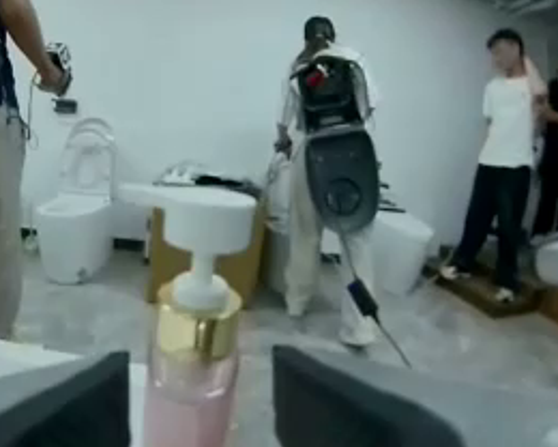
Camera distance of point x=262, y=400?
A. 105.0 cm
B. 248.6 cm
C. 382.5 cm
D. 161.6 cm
A. 105.0 cm
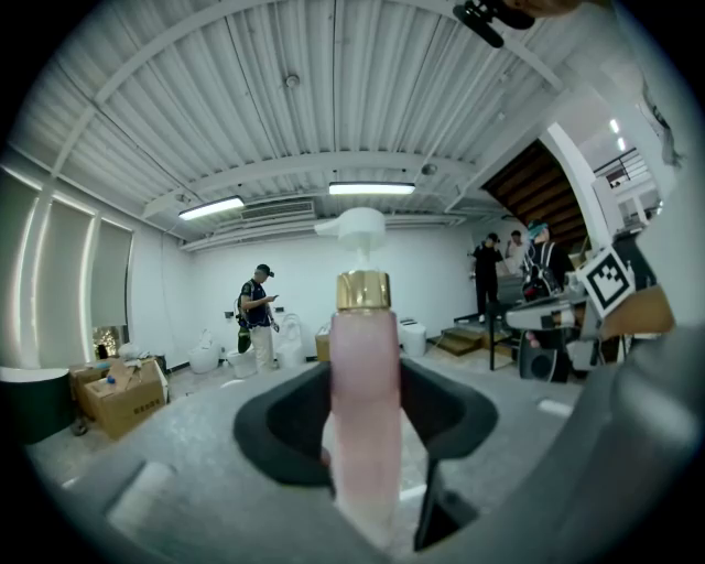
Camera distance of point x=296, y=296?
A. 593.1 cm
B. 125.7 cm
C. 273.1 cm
C. 273.1 cm
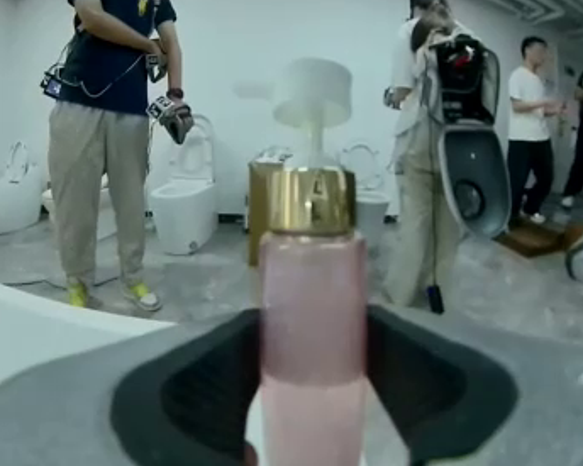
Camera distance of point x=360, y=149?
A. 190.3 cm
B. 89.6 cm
A. 190.3 cm
